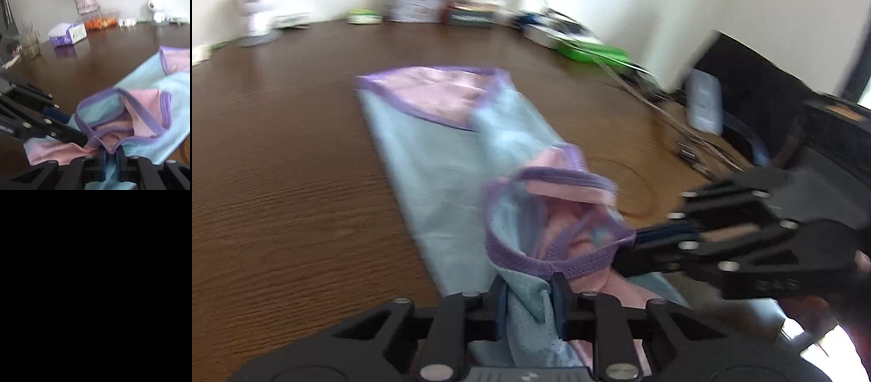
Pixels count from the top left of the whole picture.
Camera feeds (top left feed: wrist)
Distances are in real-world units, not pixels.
- How far from point (44, 43) is point (67, 94)? A rough figure will do.
- 73 centimeters.
- how far point (9, 147) from point (96, 3)
A rough figure will do.
- 96 centimeters.
- I'd like the distance from the camera to point (117, 69). A rough figure will do.
- 36 centimeters.
- Need depth of point (44, 43) from the camera. A rough figure will do.
- 94 centimeters.
